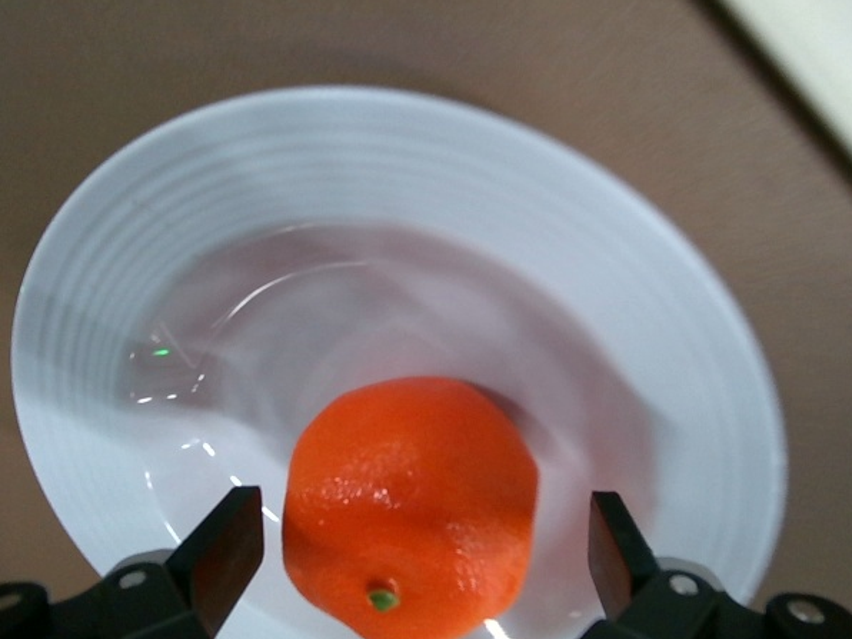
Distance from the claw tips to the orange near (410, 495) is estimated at 1.5 inches.
